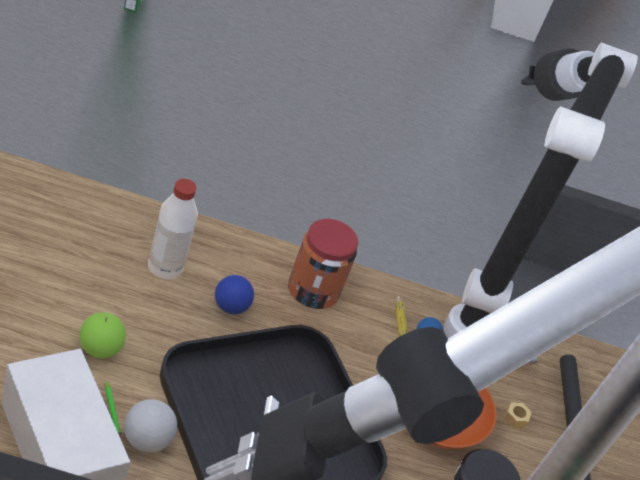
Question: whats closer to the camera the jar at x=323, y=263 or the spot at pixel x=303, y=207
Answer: jar at x=323, y=263

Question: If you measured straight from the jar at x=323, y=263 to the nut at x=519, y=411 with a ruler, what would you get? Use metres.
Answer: 0.35

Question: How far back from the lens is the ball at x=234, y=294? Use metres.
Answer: 1.75

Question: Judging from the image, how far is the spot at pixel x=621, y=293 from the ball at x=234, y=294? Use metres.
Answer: 0.79

